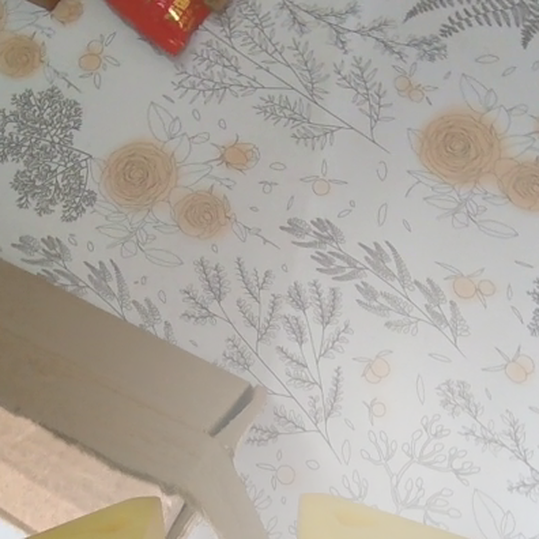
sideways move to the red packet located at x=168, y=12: Left 3cm.
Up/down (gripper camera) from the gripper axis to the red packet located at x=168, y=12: Up.
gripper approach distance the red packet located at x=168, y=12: 26cm.
